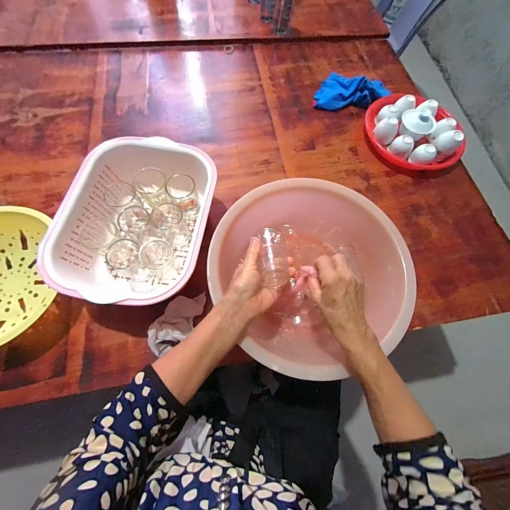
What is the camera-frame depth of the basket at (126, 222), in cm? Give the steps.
Opposite edges: (49, 224), (206, 223)
Real size parallel to the image plane ≈ 29.3 cm
Apparent size = √((206 − 49)² + (224 − 223)²) = 157 px
Focal length ≈ 240 px
Distance = focal length × real size / apparent size = 240 × 29.3 / 157 = 44.8 cm
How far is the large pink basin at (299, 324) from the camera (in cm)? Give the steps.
Opposite edges: (206, 278), (416, 278)
Real size parallel to the image plane ≈ 38.1 cm
Apparent size = 416 − 206 = 210 px
Distance = focal length × real size / apparent size = 240 × 38.1 / 210 = 43.5 cm
